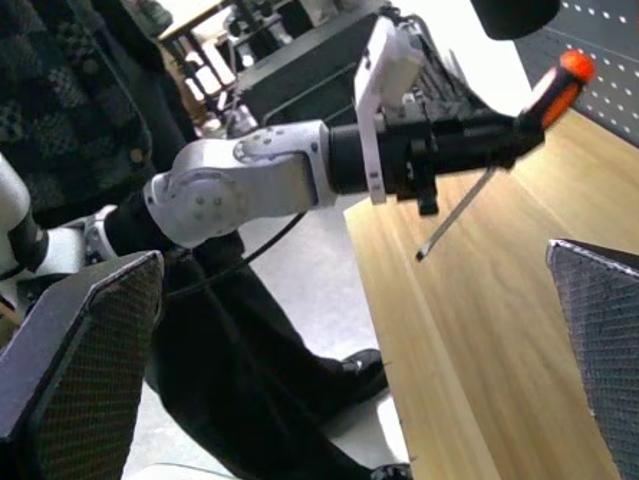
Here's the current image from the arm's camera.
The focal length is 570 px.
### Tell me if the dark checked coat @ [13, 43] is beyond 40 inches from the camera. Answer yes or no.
No

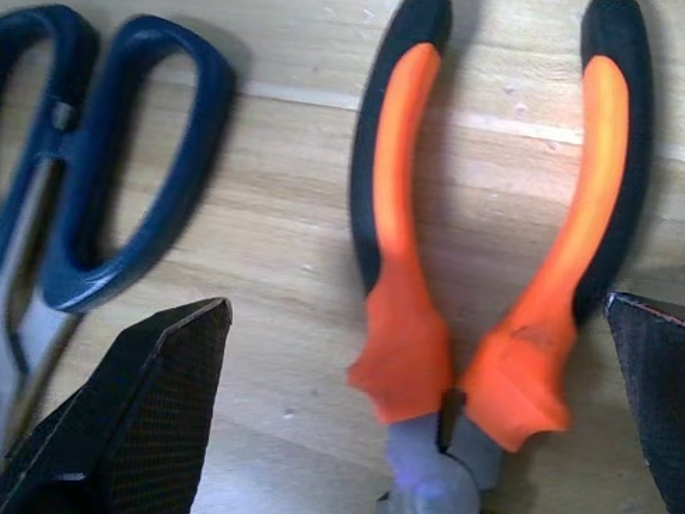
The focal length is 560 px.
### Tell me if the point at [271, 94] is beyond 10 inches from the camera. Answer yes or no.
No

